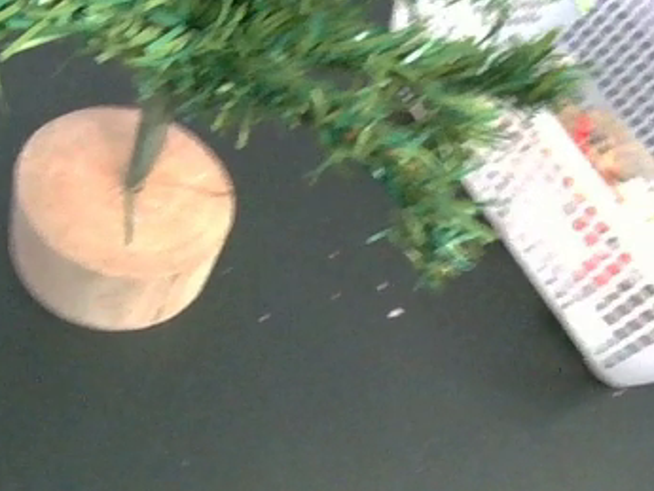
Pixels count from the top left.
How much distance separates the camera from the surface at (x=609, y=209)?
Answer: 37.6 centimetres
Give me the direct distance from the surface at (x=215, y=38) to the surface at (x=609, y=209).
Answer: 23.3 centimetres
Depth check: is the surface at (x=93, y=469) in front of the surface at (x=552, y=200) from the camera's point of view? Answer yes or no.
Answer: yes
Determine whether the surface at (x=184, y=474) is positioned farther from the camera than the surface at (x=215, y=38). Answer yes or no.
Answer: yes
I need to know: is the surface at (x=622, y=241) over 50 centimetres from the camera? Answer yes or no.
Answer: no
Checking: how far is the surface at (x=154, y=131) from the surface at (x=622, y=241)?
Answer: 23.2 centimetres
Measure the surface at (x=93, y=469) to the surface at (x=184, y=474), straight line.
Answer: 3.9 centimetres
